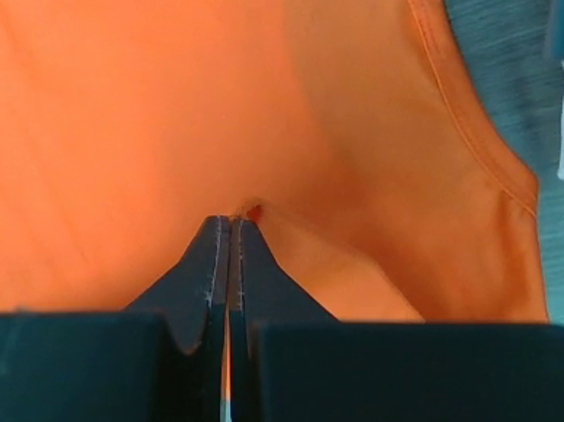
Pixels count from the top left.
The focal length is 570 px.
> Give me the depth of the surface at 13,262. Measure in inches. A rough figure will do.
15 inches
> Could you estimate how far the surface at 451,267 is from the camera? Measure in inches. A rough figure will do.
11 inches
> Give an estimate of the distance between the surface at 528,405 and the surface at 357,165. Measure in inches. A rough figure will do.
10 inches
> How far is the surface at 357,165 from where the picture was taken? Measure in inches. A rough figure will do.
11 inches
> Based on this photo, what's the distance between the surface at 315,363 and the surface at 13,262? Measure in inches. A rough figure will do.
15 inches
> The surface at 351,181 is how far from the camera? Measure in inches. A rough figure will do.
11 inches
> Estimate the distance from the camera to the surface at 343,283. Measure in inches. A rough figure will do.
9 inches
